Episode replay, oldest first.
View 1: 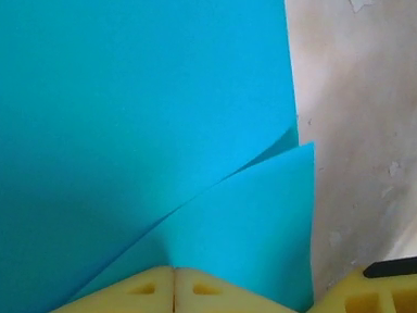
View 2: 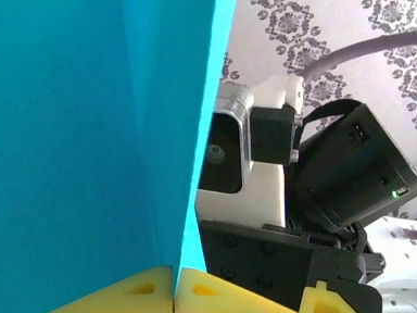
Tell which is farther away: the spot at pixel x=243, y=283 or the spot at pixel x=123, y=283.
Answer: The spot at pixel x=243, y=283.
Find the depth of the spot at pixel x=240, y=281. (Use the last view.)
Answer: 191 mm.
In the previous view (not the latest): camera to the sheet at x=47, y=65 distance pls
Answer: 68 mm.
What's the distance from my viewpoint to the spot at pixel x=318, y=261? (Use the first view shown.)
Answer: 146 mm.
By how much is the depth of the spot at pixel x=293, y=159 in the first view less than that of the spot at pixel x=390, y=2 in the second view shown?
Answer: 490 mm.
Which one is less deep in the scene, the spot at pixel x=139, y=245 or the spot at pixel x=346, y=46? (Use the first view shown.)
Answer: The spot at pixel x=139, y=245.
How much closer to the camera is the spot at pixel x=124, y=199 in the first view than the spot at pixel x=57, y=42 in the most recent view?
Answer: 44 mm.
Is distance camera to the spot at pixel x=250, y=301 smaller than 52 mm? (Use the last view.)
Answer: No.
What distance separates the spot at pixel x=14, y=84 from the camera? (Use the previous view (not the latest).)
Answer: 65 mm.
